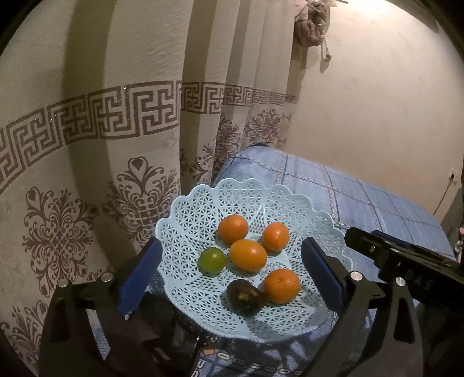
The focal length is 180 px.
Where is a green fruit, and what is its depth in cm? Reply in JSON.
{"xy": [211, 261], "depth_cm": 18.1}
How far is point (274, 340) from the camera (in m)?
0.090
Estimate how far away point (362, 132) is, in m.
0.869
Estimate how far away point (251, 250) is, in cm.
18.7
